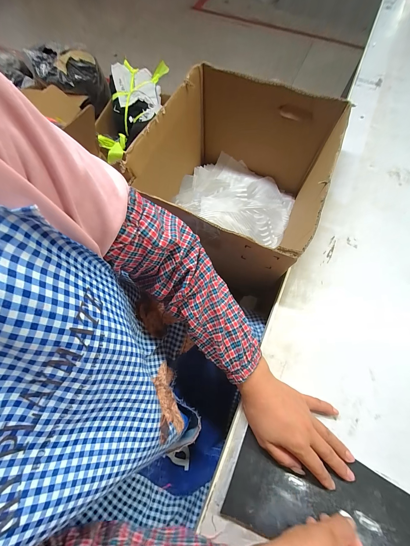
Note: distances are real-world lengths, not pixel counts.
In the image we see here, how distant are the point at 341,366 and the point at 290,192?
0.54 meters

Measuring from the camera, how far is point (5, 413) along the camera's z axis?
0.15 metres

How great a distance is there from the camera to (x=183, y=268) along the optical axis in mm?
272

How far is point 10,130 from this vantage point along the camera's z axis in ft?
0.43

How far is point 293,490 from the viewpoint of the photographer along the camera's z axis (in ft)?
0.95

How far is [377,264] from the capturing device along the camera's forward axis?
16.64 inches

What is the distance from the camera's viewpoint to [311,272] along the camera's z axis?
0.42 m

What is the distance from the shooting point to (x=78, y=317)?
169 millimetres

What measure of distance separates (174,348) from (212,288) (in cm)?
15.6

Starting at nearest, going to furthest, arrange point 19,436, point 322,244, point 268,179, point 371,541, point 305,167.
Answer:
point 19,436 < point 371,541 < point 322,244 < point 305,167 < point 268,179

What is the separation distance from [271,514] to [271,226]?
59.4cm

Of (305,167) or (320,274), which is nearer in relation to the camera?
(320,274)

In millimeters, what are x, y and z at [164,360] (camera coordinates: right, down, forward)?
(-67, 145, 363)

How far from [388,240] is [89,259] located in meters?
0.54

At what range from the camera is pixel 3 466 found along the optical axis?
153 mm

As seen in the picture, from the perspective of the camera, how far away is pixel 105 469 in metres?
0.20

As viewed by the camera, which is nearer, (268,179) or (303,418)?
(303,418)

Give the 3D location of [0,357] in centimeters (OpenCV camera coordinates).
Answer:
(-13.3, 5.5, 14.3)

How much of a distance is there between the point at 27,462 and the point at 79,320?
0.11 metres

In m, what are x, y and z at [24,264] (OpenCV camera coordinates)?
(-0.116, -0.006, 0.141)

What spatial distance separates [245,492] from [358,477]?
0.15 meters

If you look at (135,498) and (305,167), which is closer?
(135,498)

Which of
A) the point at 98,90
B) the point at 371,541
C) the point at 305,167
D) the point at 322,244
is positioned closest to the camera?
the point at 371,541
